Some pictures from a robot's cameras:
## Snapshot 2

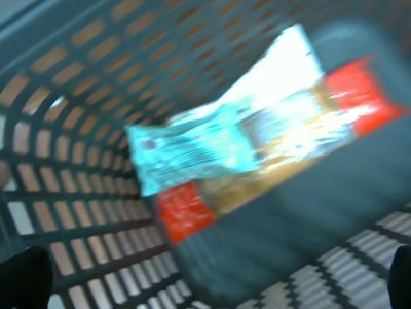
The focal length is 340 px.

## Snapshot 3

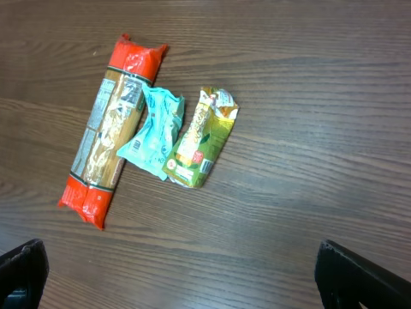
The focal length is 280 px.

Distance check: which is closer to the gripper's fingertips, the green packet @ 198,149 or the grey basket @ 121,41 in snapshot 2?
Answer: The grey basket.
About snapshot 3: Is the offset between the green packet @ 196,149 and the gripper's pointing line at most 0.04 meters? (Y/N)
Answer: N.
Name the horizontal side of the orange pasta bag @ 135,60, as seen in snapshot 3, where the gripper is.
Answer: Right.
